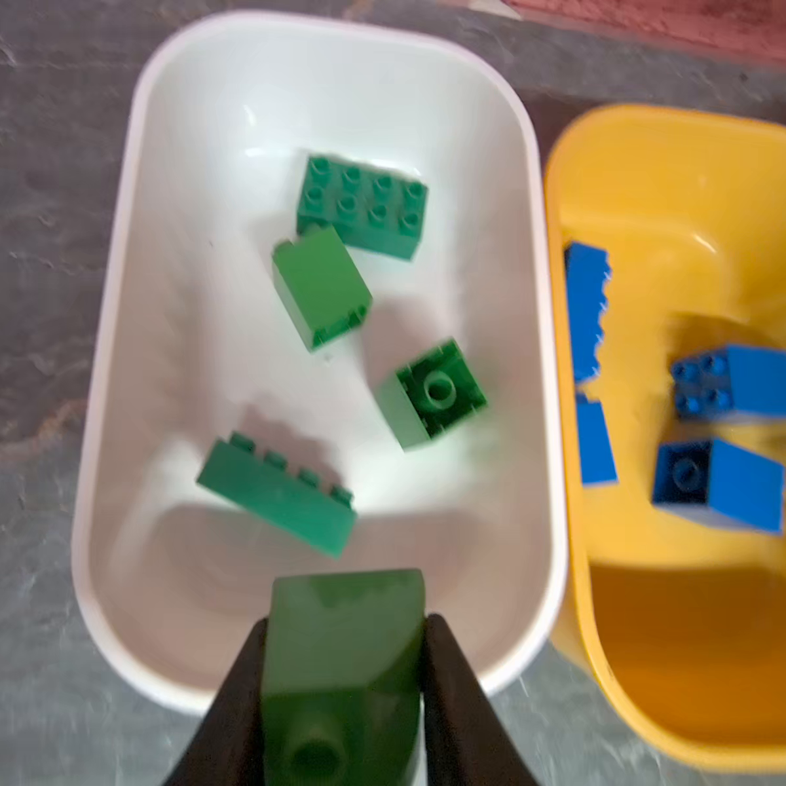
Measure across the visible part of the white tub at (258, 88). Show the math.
Actual span ≈ 16.5 cm
Opposite edges: (93, 370), (552, 340)
Span in the image = √((552 - 93)² + (370 - 340)²) = 460 px
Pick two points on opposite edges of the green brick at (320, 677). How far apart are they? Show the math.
Actual span ≈ 2.7 cm
Opposite edges: (262, 677), (418, 677)
Span in the image = 418 - 262 = 156 px
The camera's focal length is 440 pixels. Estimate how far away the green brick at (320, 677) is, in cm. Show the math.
Depth = focal length × actual span / span in the image = 440 × 2.7 / 156 = 7.6 cm
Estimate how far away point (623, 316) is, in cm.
24.9
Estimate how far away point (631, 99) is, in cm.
28.6
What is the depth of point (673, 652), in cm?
21.1
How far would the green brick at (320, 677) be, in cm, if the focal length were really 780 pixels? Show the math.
Depth = focal length × actual span / span in the image = 780 × 2.7 / 156 = 13.5 cm
